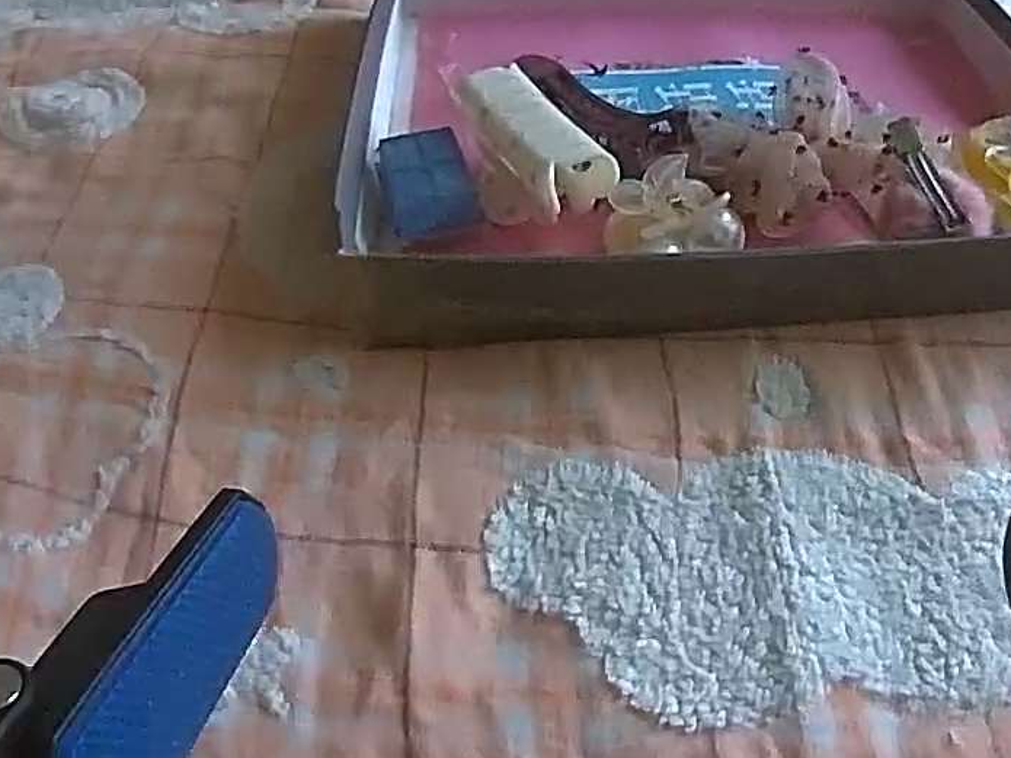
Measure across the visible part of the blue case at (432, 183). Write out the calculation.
Real span: about 3.3 cm
Edges: (378, 196), (471, 174)
Span in the image = sqrt((471 - 378)^2 + (196 - 174)^2) = 96 px
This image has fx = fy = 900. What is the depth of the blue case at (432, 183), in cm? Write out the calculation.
Distance = focal length * real span / span in the image = 900 * 3.3 / 96 = 30.9 cm
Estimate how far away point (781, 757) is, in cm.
19.8
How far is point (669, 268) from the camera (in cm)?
26.9
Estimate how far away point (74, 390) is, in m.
0.246
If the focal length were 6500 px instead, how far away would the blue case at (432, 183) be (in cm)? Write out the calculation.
Distance = focal length * real span / span in the image = 6500 * 3.3 / 96 = 223.4 cm
